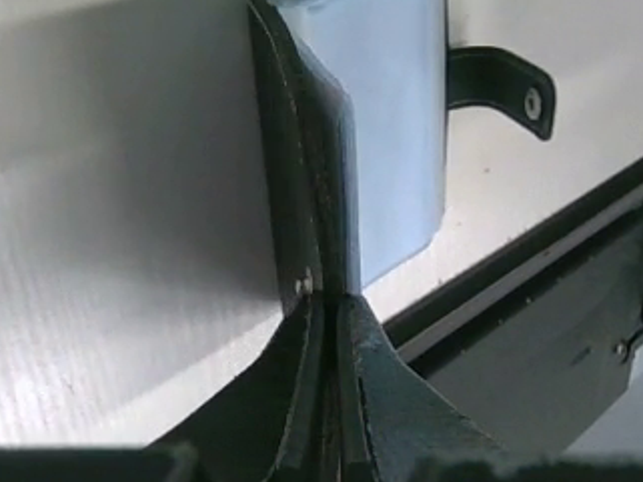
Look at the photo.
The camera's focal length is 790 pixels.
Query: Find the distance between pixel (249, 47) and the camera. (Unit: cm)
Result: 19.8 centimeters
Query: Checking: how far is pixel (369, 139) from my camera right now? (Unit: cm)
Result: 22.3 centimeters
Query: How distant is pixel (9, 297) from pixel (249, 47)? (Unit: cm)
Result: 8.7 centimeters
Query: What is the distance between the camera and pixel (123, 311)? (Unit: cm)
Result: 20.4 centimeters
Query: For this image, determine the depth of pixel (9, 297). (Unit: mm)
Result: 179 millimeters
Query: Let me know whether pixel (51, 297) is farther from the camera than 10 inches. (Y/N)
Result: N
